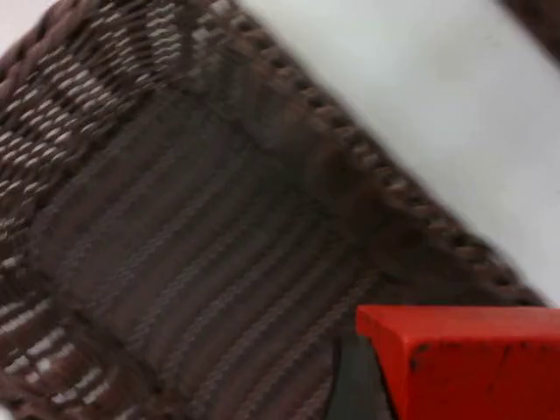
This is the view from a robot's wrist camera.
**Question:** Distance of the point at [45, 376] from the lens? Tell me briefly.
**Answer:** The point at [45, 376] has a depth from the camera of 9.2 in.

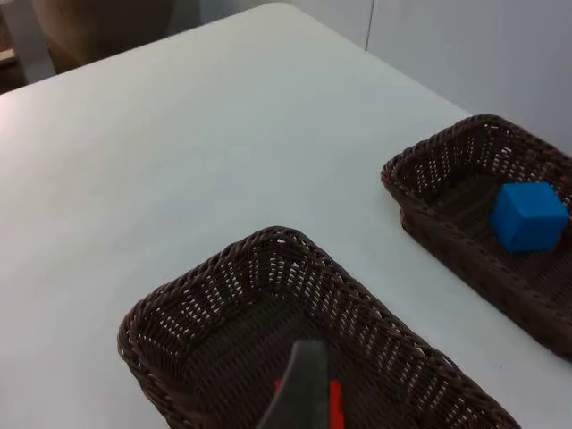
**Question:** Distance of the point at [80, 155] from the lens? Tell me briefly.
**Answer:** The point at [80, 155] has a depth from the camera of 26.5 in.

